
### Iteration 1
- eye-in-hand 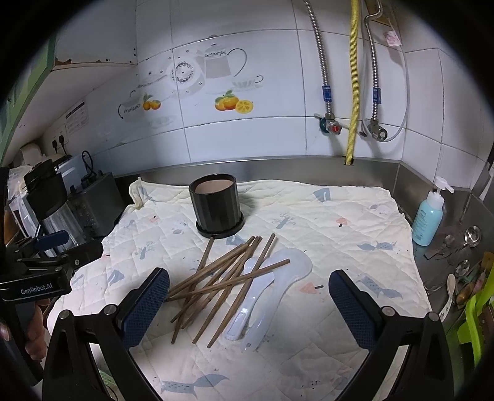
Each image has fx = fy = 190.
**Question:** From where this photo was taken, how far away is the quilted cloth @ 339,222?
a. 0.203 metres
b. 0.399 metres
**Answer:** b.

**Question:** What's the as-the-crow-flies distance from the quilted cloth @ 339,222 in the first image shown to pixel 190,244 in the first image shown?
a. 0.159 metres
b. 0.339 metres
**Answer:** b.


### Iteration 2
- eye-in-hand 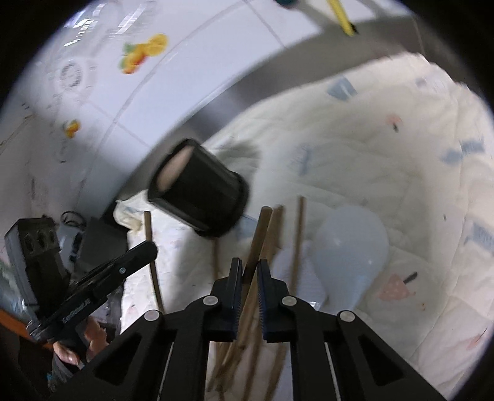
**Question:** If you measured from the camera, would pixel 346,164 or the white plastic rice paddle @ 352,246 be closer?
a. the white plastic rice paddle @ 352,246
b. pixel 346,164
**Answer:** a.

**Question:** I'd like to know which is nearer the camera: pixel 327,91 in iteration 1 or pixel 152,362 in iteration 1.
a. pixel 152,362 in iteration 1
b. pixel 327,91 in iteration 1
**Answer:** a.

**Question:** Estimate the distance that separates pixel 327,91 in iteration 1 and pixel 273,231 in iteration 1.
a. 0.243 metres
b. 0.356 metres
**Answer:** b.


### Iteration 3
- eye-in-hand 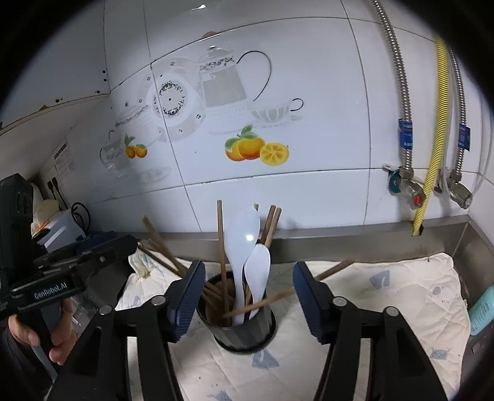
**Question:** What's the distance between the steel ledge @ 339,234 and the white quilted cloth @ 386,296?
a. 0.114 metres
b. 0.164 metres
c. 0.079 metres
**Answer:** b.

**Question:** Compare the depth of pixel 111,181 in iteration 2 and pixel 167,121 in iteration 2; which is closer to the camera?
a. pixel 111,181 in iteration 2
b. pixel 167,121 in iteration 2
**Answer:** b.

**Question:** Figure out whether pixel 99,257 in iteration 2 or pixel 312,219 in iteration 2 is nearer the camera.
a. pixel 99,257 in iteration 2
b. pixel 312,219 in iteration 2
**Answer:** b.

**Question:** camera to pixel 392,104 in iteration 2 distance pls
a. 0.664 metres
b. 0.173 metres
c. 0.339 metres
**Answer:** b.

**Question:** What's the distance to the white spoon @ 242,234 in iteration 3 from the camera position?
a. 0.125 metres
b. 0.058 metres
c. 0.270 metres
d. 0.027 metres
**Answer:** c.

